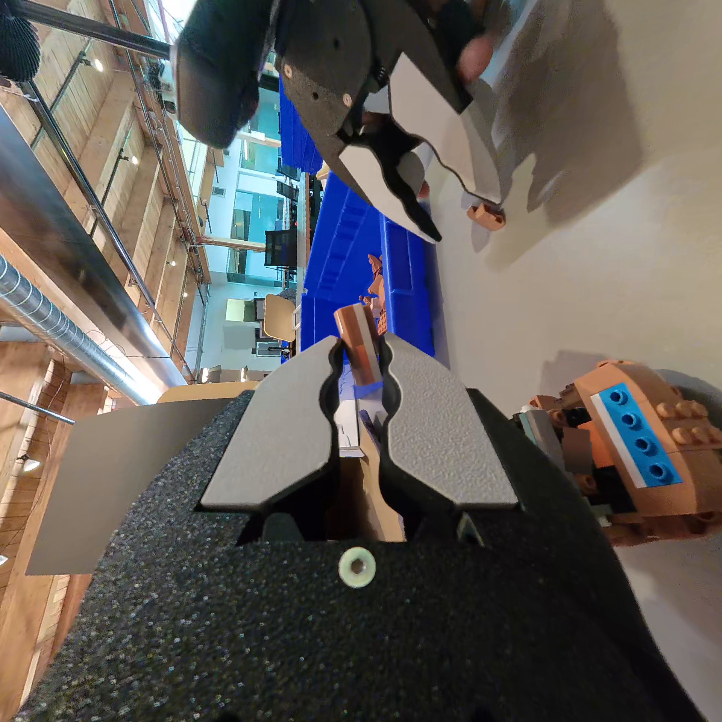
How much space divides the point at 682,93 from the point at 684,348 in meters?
0.103

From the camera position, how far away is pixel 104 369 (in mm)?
3276

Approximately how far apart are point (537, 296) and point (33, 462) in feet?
15.279

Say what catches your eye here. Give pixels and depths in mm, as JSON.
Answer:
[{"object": "brown plastic bar", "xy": [357, 343], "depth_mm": 118}]

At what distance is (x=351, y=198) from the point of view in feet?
1.140

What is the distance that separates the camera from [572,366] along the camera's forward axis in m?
0.161

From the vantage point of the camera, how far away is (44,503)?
339.8 cm

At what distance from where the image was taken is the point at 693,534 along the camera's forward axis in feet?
0.311

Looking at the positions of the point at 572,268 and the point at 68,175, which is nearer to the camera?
the point at 572,268

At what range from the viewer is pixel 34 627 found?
118.15 inches

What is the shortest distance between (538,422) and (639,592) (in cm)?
8.9

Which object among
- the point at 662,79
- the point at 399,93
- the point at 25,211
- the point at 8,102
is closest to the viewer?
the point at 662,79

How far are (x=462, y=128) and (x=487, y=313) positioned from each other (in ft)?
0.383

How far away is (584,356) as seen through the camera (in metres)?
0.155

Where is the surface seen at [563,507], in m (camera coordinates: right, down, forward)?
(0.042, 0.030, 0.062)

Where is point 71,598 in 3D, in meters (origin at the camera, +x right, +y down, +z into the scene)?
(-3.645, 2.987, 3.816)

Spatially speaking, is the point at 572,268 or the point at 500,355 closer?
the point at 572,268

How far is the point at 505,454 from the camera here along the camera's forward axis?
0.242 feet
